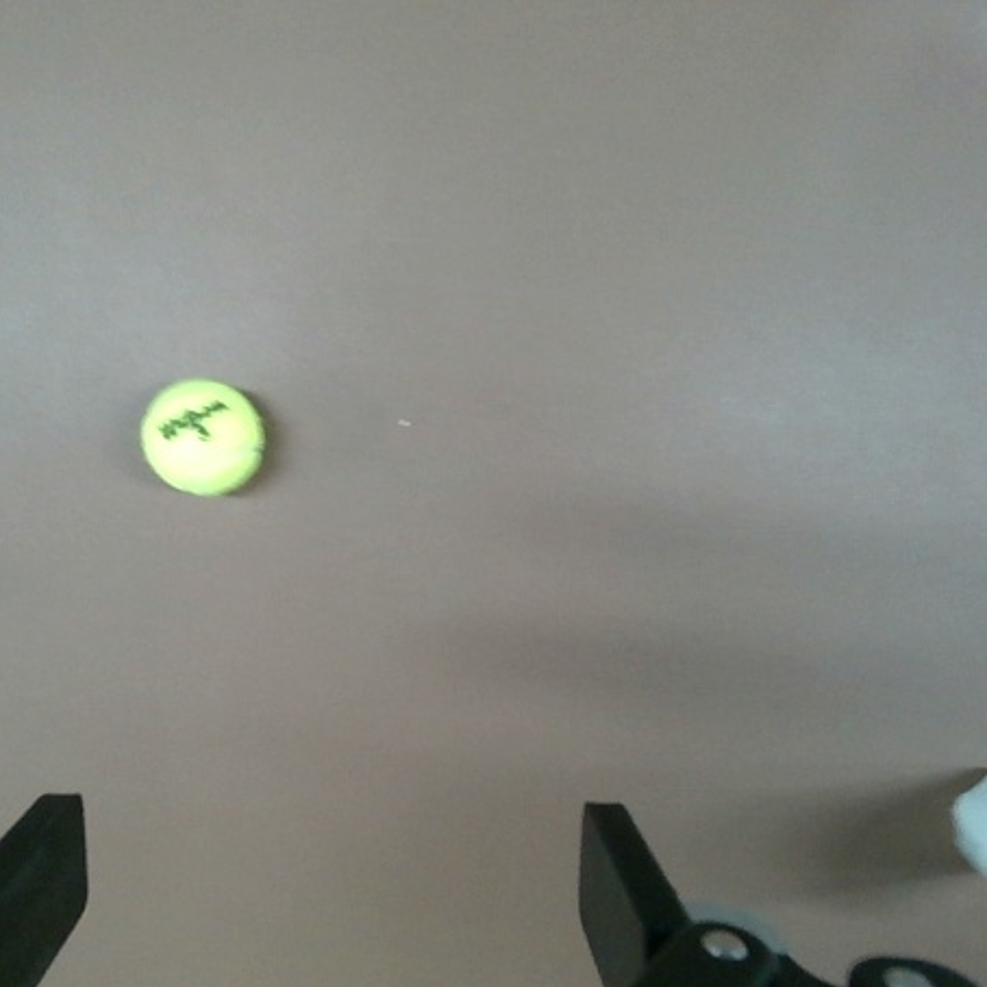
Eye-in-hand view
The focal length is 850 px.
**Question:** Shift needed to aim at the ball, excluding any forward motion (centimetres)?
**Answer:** 9.5 left / 9.0 up

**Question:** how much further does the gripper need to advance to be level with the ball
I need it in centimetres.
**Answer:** 32.5

